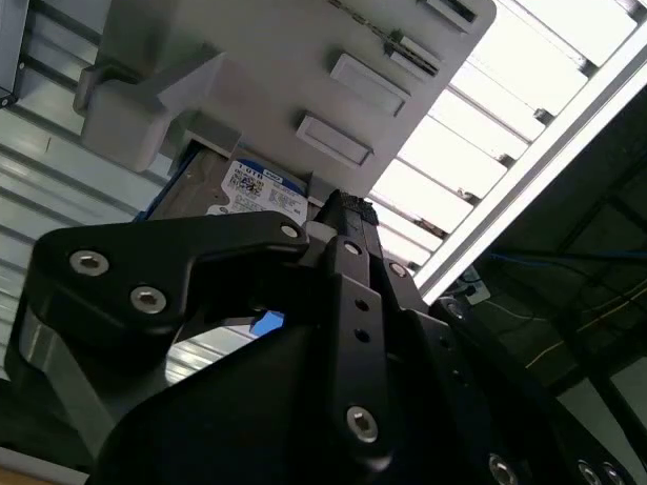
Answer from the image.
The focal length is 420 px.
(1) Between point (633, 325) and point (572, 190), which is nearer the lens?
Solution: point (572, 190)
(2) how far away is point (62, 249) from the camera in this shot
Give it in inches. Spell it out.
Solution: three inches
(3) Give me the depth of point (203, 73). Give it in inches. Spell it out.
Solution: ten inches
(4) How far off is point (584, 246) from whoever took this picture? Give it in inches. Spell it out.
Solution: fifty inches
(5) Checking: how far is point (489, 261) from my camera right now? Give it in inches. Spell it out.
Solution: fifty-two inches
